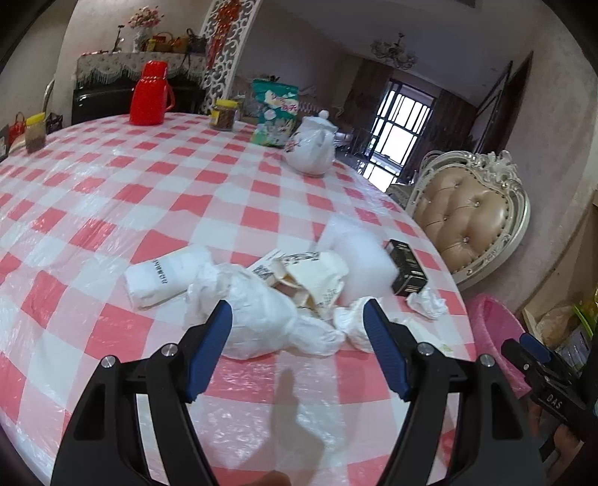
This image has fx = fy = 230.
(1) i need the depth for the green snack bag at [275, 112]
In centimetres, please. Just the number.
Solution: 60.7
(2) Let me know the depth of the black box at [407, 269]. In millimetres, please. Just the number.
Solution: 288
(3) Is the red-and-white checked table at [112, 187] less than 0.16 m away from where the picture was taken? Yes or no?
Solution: no
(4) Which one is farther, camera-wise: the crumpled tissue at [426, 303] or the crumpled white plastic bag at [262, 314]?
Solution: crumpled tissue
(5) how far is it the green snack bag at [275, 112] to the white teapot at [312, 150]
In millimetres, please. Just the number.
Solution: 229
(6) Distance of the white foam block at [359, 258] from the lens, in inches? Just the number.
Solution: 9.4
